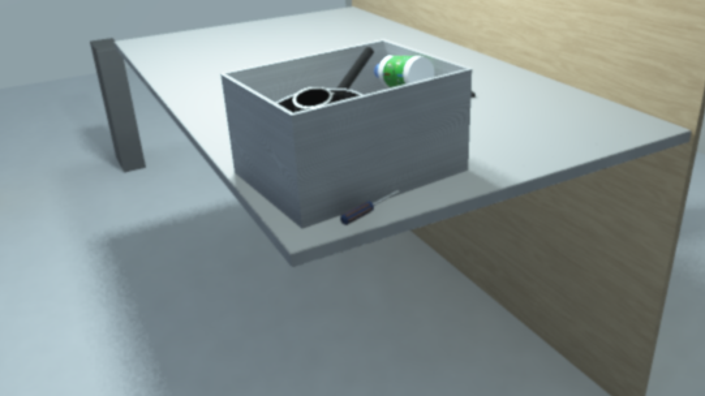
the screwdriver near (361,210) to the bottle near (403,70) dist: 0.31 metres.
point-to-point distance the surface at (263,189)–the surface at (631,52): 0.98 metres.
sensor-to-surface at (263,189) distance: 1.31 metres.
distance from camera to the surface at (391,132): 1.23 metres.
